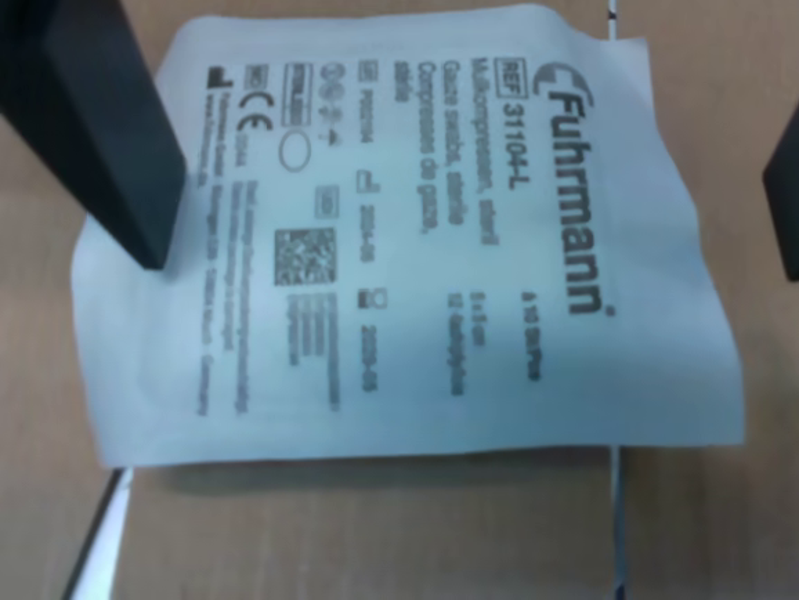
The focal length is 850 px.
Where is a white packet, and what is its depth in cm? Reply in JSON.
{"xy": [402, 232], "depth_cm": 11.7}
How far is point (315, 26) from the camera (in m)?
0.135
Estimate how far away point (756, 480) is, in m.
0.130
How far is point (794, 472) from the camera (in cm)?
13.0
